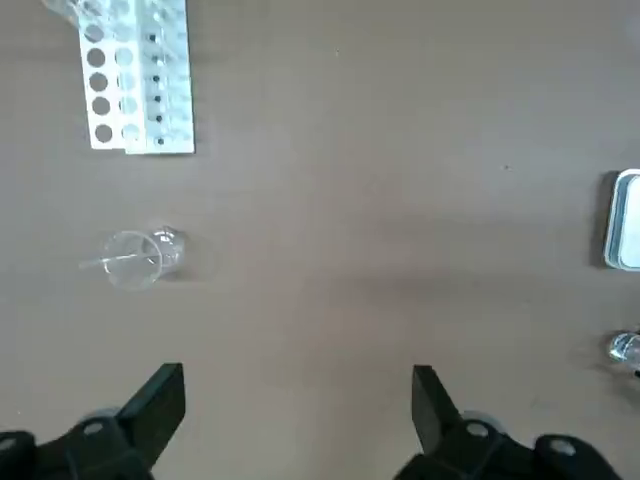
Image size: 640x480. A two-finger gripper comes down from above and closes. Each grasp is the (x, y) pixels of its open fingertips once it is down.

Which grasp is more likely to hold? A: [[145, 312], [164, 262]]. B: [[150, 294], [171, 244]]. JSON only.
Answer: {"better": "B", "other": "finger_hits_object"}

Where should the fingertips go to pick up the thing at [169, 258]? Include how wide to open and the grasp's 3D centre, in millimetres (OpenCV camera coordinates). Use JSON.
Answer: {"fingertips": [[153, 266], [173, 275]], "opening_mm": 33, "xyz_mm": [-243, 39, 597]}

